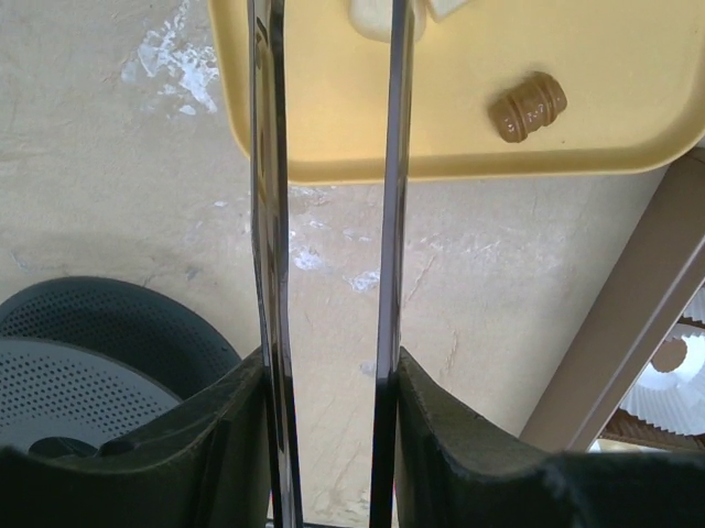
Q: From the camera's view, which way should the gripper move to reach the grey perforated spool at x=1, y=391: right or left?
[A] right
[B] left
A: B
Q: A vertical line starts at the photo's centre and slides sideways. To cross the grey perforated spool at x=1, y=391 before reaching a side edge, which way should it slide, right or left?
[A] right
[B] left
A: B
